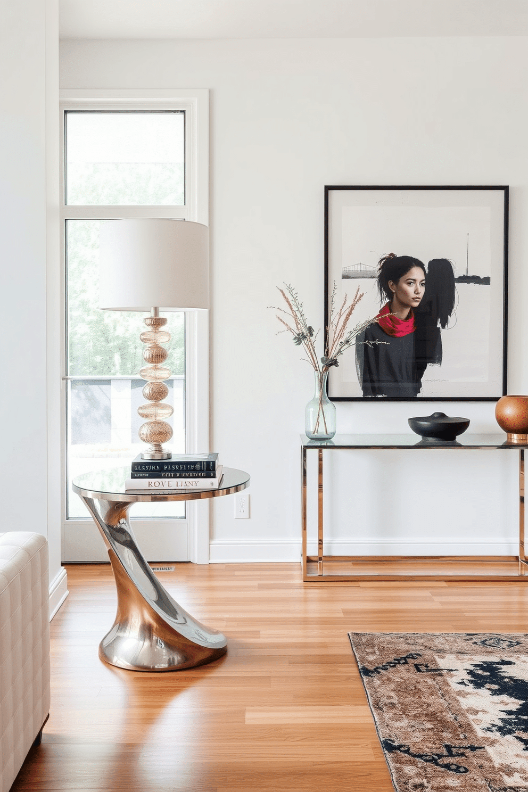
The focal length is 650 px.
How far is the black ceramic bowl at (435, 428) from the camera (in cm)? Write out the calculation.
Edges: (408, 423), (469, 423)
True size ~ 29.9 cm
Apparent size = 469 - 408 = 61 px
Distance = focal length * true size / apparent size = 650 * 29.9 / 61 = 318.6 cm
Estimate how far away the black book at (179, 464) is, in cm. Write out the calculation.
Edges: (131, 466), (217, 465)
True size ~ 27.9 cm
Apparent size = sqrt((217 - 131)**2 + (466 - 465)**2) = 86 px
Distance = focal length * true size / apparent size = 650 * 27.9 / 86 = 210.9 cm
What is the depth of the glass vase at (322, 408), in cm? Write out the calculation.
Edges: (323, 370), (323, 440)
True size ~ 34.2 cm
Apparent size = 440 - 370 = 70 px
Distance = focal length * true size / apparent size = 650 * 34.2 / 70 = 317.6 cm
